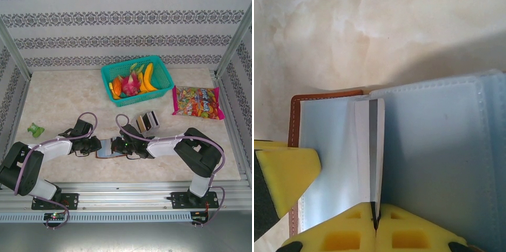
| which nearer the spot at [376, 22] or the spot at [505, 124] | the spot at [505, 124] |
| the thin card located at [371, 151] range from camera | 10 cm |
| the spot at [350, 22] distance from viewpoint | 12 cm |
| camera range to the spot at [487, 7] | 8 cm |
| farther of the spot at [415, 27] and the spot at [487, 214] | the spot at [415, 27] |
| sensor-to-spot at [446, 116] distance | 8 cm |
